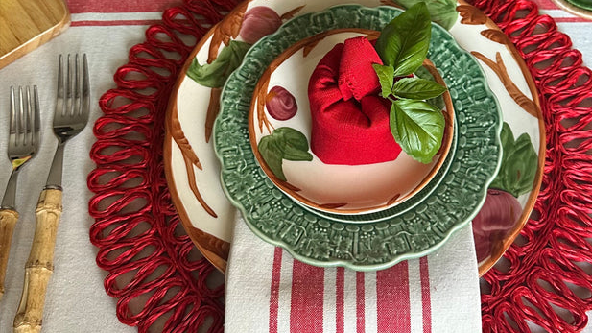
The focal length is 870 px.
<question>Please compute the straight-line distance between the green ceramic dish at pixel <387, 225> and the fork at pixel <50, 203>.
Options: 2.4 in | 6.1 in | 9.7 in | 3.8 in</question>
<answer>9.7 in</answer>
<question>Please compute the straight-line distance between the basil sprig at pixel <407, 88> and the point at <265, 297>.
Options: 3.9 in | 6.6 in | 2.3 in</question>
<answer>6.6 in</answer>
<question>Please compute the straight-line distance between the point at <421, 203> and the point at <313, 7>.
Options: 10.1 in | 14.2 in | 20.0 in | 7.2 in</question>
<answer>7.2 in</answer>
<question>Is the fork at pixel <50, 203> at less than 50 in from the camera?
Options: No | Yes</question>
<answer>Yes</answer>
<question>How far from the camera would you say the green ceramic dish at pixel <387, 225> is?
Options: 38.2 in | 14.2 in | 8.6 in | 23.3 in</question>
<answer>23.3 in</answer>
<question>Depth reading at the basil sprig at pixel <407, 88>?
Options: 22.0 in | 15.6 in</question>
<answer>22.0 in</answer>
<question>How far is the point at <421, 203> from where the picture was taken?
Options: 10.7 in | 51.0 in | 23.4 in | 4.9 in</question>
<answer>23.4 in</answer>
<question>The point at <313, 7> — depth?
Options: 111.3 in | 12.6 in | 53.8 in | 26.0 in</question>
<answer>26.0 in</answer>
